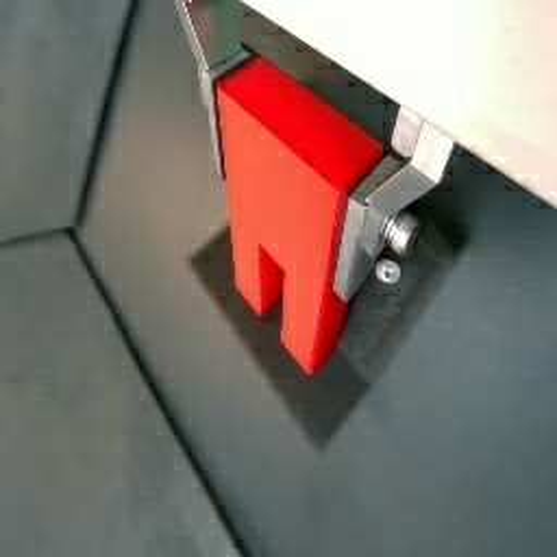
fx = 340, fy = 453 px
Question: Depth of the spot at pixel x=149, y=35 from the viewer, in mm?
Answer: 277 mm

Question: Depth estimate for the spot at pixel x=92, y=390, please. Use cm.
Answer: 30.0 cm

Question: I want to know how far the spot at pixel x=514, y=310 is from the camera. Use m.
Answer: 0.157 m

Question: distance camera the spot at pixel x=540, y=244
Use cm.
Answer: 15.0 cm

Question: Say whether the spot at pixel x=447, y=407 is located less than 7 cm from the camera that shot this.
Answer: Nope

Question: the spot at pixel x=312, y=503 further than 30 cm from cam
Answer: Nope

